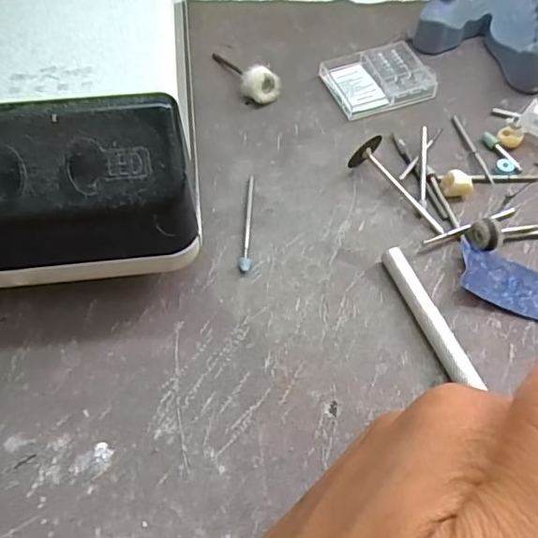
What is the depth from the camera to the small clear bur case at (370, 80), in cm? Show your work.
Edges: (330, 94), (429, 67)
Actual size across the view ≈ 4.7 cm
Size in pixels = sqrt((429 - 330)^2 + (94 - 67)^2) = 103 px
Focal length ≈ 560 px
Depth = focal length * actual size / size in pixels = 560 * 4.7 / 103 = 25.6 cm
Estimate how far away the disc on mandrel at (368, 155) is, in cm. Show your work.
Edges: (373, 136), (438, 234)
Actual size across the view ≈ 4.6 cm
Size in pixels = sqrt((438 - 373)^2 + (234 - 136)^2) = 118 px
Depth = focal length * actual size / size in pixels = 560 * 4.6 / 118 = 21.8 cm
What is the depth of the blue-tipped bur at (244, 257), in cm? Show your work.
Edges: (249, 177), (246, 273)
Actual size across the view ≈ 3.7 cm
Size in pixels = sqrt((249 - 246)^2 + (273 - 177)^2) = 96 px
Depth = focal length * actual size / size in pixels = 560 * 3.7 / 96 = 21.6 cm
